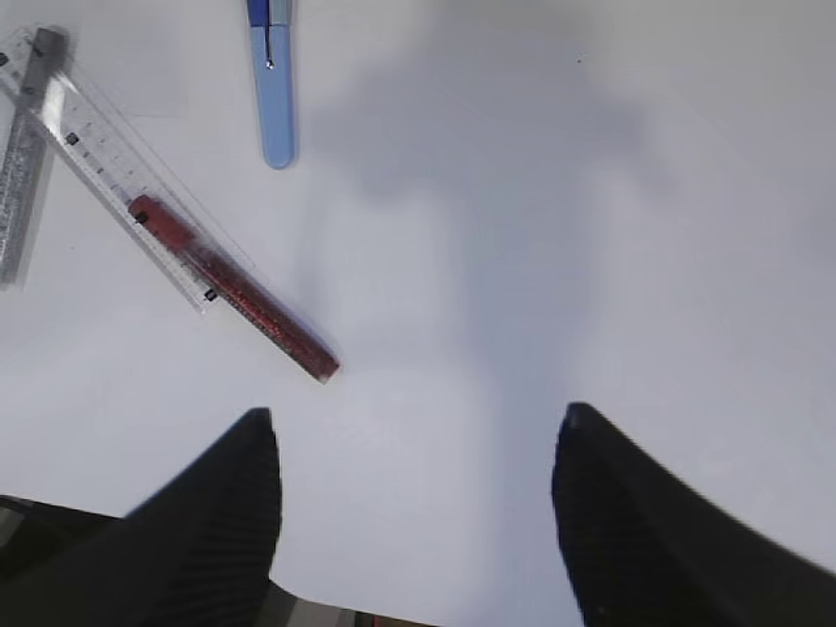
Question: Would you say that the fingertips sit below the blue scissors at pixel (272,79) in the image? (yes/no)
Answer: yes

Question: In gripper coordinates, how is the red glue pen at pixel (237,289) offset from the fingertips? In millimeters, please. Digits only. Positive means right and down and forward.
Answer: -85, 60, 195

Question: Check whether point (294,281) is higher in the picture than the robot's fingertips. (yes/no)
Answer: yes

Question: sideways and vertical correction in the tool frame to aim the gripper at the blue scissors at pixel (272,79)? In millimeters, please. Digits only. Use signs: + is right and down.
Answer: -66, -36

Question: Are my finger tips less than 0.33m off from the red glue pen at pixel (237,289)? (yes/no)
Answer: yes

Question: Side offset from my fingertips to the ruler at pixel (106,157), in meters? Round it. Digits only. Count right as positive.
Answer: -0.15

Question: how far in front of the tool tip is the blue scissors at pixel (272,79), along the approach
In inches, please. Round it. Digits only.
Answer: 9

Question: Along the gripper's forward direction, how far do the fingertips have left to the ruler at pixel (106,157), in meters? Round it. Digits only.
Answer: 0.23

